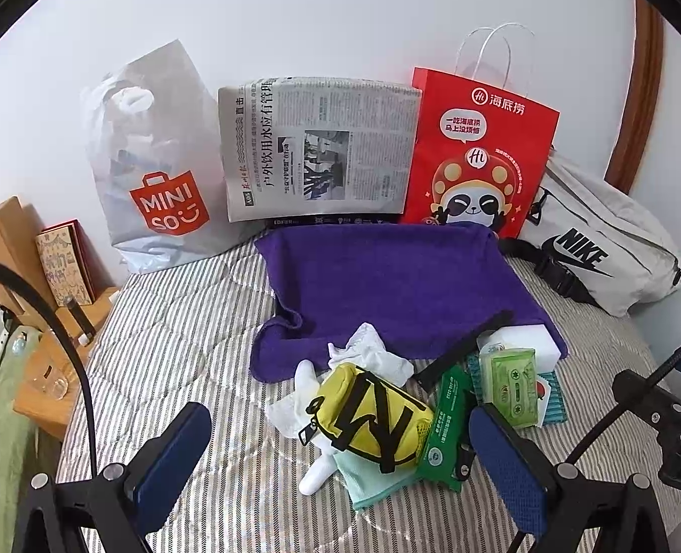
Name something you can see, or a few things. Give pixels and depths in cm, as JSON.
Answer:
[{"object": "striped bed", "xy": [185, 319], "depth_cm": 34.7}, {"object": "red paper bag", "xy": [477, 154], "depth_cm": 41.2}, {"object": "dark green pack", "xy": [446, 420], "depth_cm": 24.9}, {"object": "newspaper", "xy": [320, 149], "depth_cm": 40.4}, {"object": "yellow pouch", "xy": [371, 420], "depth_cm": 22.8}, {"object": "pale green cloth", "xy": [371, 485], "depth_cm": 20.6}]

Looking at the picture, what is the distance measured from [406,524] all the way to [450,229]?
0.41 meters

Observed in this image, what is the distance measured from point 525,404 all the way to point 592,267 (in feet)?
1.12

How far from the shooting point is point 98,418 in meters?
0.23

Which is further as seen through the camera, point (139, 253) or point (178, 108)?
point (139, 253)

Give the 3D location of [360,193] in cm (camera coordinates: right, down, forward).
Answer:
(2.9, -12.3, 44.5)

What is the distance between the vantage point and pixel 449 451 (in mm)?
229

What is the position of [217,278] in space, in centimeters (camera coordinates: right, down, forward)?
(-17.2, -0.1, 40.7)

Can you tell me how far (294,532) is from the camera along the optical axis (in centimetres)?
17.9

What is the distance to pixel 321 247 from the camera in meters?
0.44

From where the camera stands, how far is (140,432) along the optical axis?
0.757 ft

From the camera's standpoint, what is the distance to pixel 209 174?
0.34 metres

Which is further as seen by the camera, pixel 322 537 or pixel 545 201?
pixel 545 201

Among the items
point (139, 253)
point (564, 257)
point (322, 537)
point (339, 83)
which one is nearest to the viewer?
point (322, 537)

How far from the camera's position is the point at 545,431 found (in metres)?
0.25

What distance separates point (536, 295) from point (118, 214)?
627 mm

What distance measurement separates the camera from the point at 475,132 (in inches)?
15.41

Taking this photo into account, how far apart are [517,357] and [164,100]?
429 millimetres
